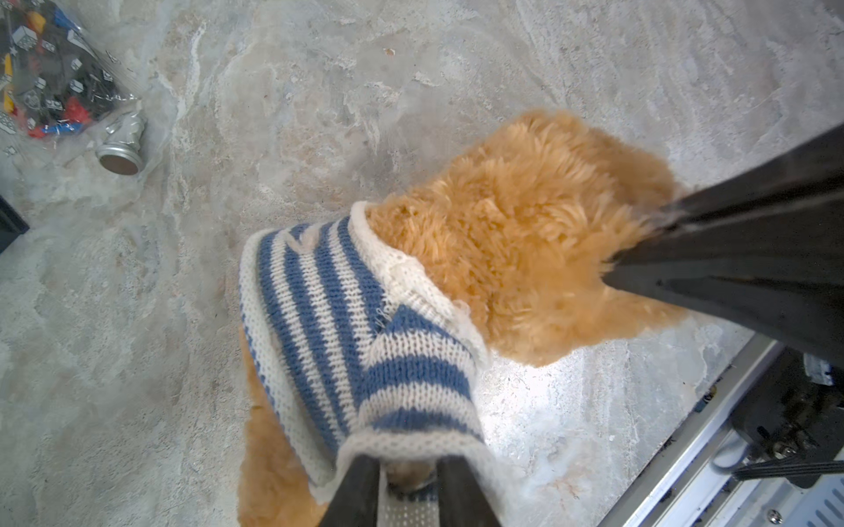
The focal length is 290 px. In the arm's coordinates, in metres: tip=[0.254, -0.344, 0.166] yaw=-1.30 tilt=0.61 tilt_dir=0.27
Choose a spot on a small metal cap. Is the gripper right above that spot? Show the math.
Small metal cap: at (118, 158)
Where the gripper would land: (404, 451)
Gap right in the image ≈ -0.235 m
Gap up in the image ≈ 0.167 m
Image right, in the arm's axes = (cos(yaw), sin(yaw)) = (cos(-1.30), sin(-1.30)) = (0.267, -0.964)
Image up, in the arm's axes = (-sin(yaw), cos(yaw)) = (0.964, 0.267)
Move = gap right × image right + gap up × image up = -0.235 × (0.267, -0.964) + 0.167 × (0.964, 0.267) = (0.098, 0.271) m
New position = tip + move = (0.254, -0.344) + (0.098, 0.271) = (0.352, -0.073) m
Distance to move = √(0.098² + 0.271²) = 0.288 m
Lined up (within 0.02 m)? 0.288 ≥ 0.02, so no
